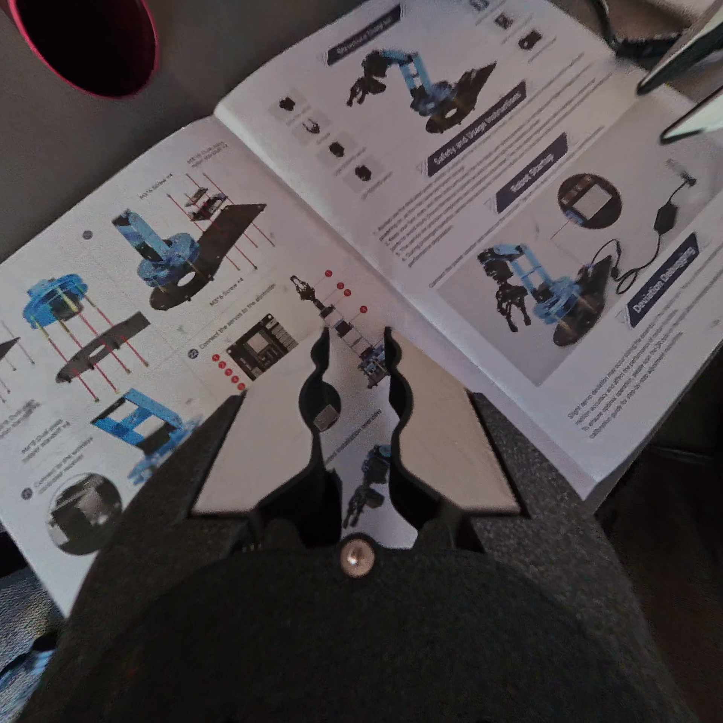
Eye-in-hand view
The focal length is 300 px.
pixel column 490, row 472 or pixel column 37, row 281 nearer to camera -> pixel column 490, row 472
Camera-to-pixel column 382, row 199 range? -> 6.6 in
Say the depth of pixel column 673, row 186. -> 6.7 in
